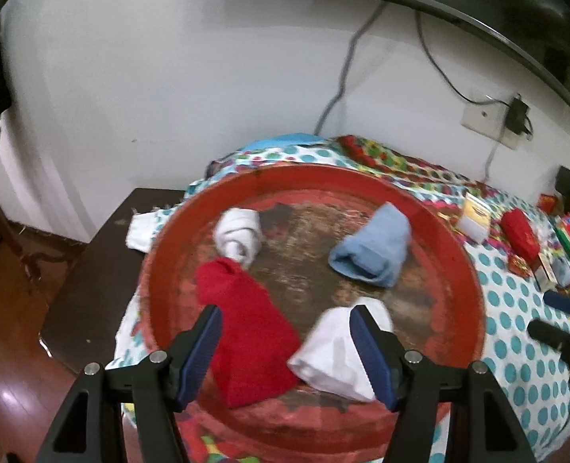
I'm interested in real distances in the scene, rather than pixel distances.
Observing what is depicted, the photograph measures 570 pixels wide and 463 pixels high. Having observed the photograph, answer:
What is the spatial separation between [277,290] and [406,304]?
0.128 metres

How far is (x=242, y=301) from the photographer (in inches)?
6.07

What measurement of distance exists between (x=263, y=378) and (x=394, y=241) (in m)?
0.169

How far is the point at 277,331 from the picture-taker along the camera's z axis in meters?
0.162

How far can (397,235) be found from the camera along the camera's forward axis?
22.1 centimetres

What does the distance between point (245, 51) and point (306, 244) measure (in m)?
0.364

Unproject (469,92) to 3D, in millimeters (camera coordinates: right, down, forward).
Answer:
(349, -269, 307)

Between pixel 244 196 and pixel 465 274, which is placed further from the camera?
pixel 244 196

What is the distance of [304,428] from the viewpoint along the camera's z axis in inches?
5.16

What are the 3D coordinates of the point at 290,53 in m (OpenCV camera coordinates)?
(0.010, -0.314, 0.344)

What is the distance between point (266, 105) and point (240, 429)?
476mm

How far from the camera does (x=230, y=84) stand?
1.307 feet

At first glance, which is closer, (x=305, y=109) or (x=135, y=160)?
(x=305, y=109)

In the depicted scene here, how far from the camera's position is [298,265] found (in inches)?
9.58

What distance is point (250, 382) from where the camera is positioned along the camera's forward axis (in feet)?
0.467

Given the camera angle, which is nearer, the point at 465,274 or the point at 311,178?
the point at 465,274

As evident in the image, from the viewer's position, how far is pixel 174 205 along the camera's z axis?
21.16 inches

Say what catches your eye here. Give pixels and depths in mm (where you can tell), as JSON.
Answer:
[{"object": "socket", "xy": [488, 118]}, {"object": "small white roll", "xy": [238, 234], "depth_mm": 217}, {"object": "red pouch", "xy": [522, 235]}, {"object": "rolled red cloth", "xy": [246, 325], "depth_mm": 149}, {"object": "dark side table", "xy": [90, 285], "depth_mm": 361}, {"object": "round red tray", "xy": [441, 222], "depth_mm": 247}]
